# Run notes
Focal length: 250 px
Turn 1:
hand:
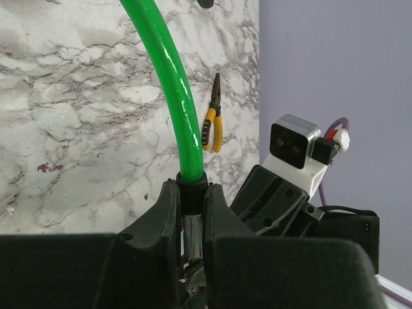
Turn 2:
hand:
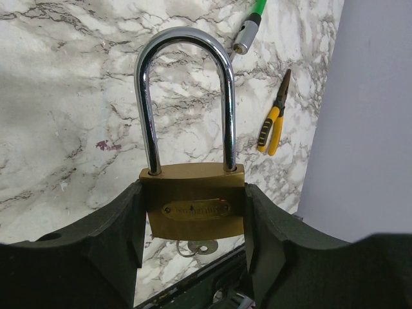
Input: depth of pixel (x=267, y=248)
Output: 0.086 m
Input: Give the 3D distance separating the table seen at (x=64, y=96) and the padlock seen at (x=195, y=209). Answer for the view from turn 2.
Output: 0.144 m
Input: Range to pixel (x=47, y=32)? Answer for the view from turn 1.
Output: 0.250 m
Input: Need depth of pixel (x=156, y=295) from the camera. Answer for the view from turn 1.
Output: 0.058 m
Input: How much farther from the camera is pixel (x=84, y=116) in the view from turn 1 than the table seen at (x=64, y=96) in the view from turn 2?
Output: 0.092 m
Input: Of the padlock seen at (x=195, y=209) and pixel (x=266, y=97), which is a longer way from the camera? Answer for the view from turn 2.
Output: pixel (x=266, y=97)
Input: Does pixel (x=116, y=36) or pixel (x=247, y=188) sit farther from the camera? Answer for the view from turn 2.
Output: pixel (x=116, y=36)
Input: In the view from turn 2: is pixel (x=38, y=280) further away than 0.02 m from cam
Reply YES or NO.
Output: YES
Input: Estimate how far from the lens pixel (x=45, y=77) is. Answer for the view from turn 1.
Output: 0.251 m
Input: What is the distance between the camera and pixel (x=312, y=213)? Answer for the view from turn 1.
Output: 0.226 m
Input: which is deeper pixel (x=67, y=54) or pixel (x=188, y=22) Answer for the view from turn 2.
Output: pixel (x=188, y=22)
